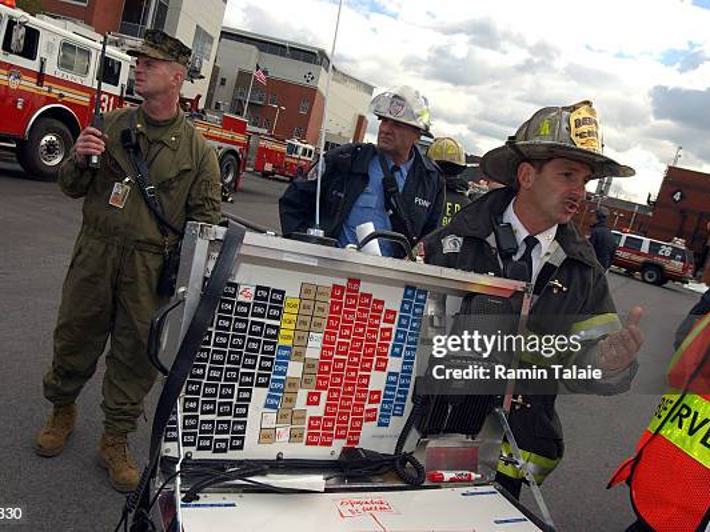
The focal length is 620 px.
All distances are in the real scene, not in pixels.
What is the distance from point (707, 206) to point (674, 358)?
46.3 meters

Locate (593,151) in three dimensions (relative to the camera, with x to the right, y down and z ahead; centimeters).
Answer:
(76, -37, 199)

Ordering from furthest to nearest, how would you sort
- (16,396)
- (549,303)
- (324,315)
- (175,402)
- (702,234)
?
1. (702,234)
2. (16,396)
3. (549,303)
4. (324,315)
5. (175,402)

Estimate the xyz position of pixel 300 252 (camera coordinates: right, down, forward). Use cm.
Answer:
(-13, -3, 146)

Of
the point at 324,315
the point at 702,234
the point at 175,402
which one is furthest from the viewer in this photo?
the point at 702,234

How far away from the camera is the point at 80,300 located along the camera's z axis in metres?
2.94

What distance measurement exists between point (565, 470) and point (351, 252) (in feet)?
12.2

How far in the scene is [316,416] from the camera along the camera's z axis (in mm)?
1659

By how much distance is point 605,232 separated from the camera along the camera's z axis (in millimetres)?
10082

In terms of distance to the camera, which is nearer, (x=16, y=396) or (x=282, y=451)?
(x=282, y=451)

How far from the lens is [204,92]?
38261 millimetres

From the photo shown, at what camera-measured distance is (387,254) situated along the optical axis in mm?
2967

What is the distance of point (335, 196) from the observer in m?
3.47

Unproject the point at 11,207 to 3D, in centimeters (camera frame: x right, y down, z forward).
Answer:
(-508, -87, 900)

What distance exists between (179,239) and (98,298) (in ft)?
1.55

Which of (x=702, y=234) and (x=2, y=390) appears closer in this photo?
(x=2, y=390)

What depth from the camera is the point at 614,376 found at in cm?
188

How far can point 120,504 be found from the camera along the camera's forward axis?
2980mm

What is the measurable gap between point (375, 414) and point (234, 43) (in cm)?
6289

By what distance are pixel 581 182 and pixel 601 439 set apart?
13.1ft

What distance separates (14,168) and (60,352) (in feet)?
38.1

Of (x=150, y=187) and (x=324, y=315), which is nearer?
(x=324, y=315)

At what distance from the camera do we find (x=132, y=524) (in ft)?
4.78
